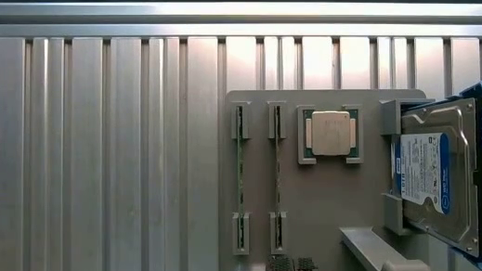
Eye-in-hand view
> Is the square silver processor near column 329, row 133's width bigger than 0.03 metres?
yes
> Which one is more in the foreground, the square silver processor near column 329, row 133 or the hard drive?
It looks like the hard drive is nearer.
